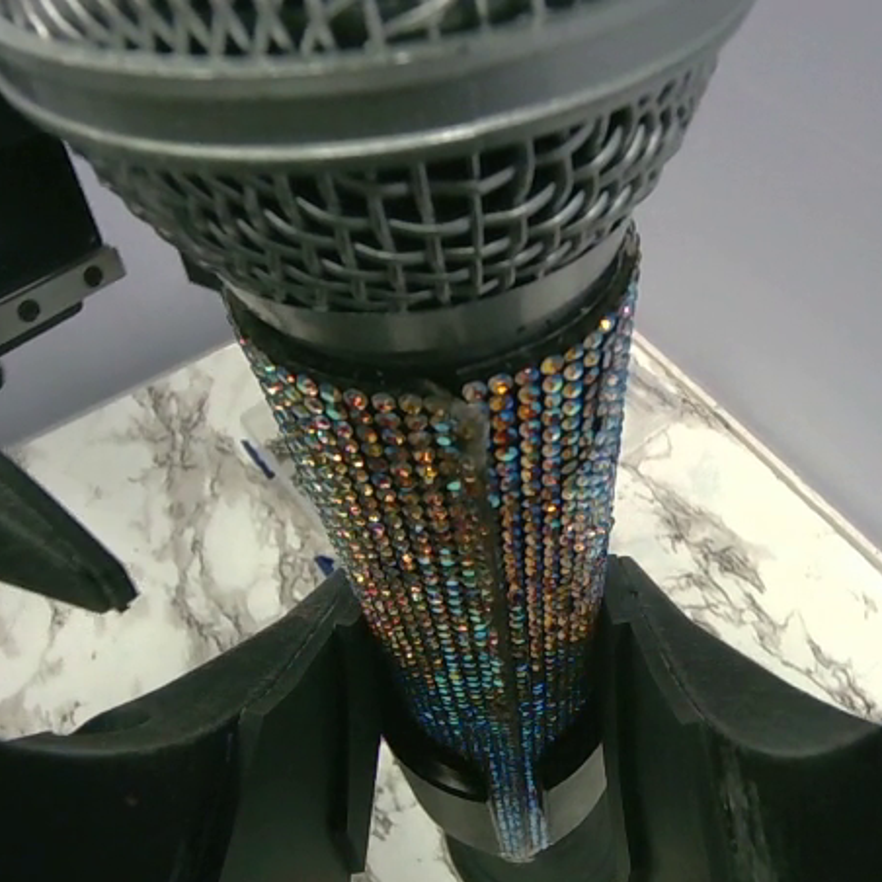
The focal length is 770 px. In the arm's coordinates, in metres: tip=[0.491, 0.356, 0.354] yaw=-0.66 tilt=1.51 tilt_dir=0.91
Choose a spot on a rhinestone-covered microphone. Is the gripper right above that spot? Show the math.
Rhinestone-covered microphone: pixel (406, 180)
Where the gripper would land: (549, 874)
Error right in the image ≈ 0.003 m
Error up in the image ≈ -0.027 m, ignoring height (the point only appears above the landing spot because of the viewpoint)
Image right, in the arm's axes = (cos(yaw), sin(yaw)) = (cos(-0.66), sin(-0.66)) = (0.790, -0.613)
Image up, in the arm's axes = (-sin(yaw), cos(yaw)) = (0.613, 0.790)
Move = error right × image right + error up × image up = 0.003 × (0.790, -0.613) + (-0.027) × (0.613, 0.790) = (-0.014, -0.023) m
Goal = tip + move = (0.491, 0.356) + (-0.014, -0.023) = (0.477, 0.333) m
Distance to move = √((-0.014)² + (-0.023)²) = 0.027 m
Lined up (within 0.02 m)? 0.027 ≥ 0.02, so no
